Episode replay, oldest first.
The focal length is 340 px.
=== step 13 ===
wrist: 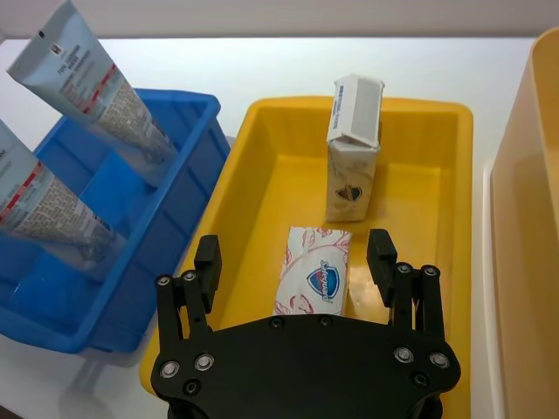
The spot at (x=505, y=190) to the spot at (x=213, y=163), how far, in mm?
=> roughly 253 mm
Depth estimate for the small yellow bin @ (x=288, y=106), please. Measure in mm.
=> 304 mm.
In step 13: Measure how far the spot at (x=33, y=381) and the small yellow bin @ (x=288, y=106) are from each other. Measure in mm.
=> They're about 325 mm apart.
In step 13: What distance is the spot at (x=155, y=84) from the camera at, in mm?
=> It's 493 mm away.
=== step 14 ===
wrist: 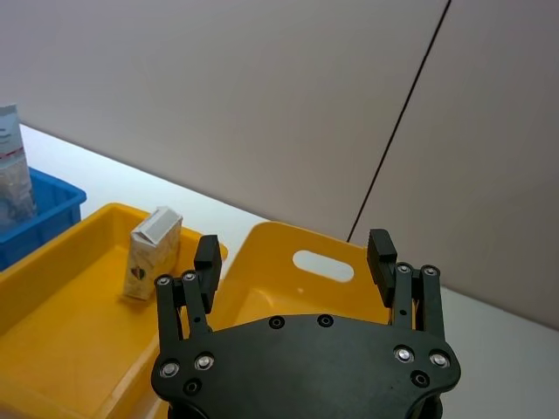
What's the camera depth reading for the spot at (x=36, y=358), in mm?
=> About 347 mm.
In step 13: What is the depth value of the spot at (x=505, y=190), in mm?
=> Roughly 248 mm.
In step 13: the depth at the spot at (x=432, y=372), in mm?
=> It's roughly 101 mm from the lens.
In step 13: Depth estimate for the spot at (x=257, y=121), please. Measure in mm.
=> Around 309 mm.
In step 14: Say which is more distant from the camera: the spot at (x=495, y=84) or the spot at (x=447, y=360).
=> The farther one is the spot at (x=495, y=84).
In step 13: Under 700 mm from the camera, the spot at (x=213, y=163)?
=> yes
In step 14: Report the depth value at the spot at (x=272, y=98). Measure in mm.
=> About 527 mm from the camera.
